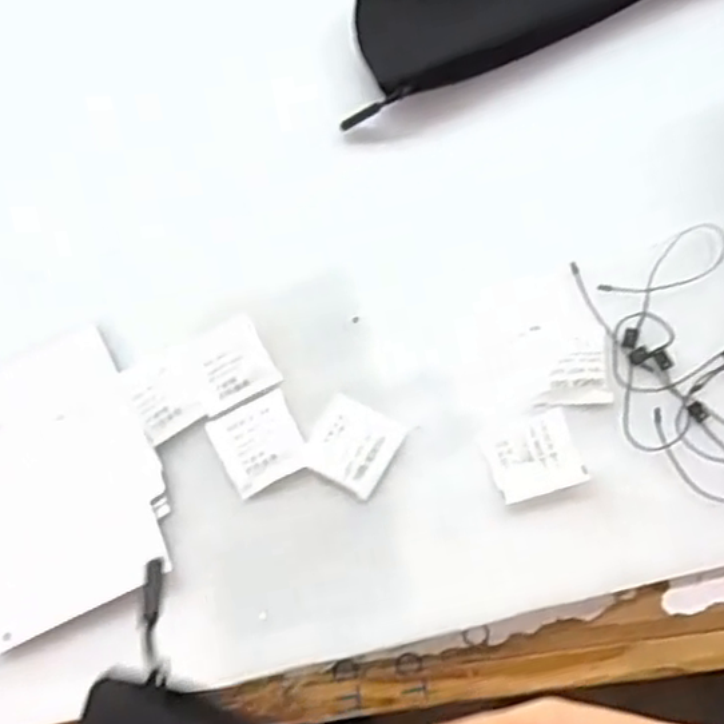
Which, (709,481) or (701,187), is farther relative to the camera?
(701,187)

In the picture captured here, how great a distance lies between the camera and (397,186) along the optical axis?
18.67 inches

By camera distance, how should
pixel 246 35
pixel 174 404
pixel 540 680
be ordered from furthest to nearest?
pixel 246 35
pixel 174 404
pixel 540 680

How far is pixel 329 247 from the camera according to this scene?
46.5 cm

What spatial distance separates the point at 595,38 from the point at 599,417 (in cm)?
22.7

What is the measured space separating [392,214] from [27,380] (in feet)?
0.680

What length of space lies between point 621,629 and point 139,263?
0.309 m

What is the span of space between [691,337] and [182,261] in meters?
0.268

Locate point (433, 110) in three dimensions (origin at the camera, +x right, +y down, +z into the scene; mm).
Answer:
(40, -140, 489)

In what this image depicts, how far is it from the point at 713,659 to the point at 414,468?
0.541 ft

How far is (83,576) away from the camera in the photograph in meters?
0.416

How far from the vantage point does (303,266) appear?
463mm

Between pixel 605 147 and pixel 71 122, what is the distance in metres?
0.301

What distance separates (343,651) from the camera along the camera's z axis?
1.306 feet

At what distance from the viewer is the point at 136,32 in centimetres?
53.3

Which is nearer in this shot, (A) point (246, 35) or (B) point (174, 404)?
(B) point (174, 404)

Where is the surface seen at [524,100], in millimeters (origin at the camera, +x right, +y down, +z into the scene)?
(91, -145, 487)

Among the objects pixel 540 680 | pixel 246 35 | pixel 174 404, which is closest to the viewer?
pixel 540 680

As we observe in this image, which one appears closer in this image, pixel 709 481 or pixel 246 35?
pixel 709 481

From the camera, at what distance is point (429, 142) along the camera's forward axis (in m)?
0.483

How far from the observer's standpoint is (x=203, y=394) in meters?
0.438

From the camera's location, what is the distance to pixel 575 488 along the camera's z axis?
0.401 m

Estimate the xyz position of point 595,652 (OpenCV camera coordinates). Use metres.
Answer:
(0.108, 0.135, 0.392)
